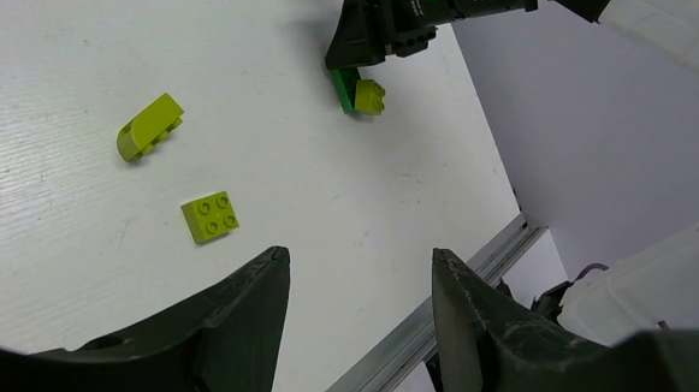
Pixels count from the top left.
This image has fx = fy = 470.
Is a finger opening of 50 mm wide enough for the yellow-green lego at <159, 119>?
[1] No
[2] Yes
2
Picture the camera frozen in place: which way must the yellow-green lego at <159, 119> move to reach the horizontal centre of the image?
[1] left
[2] right
2
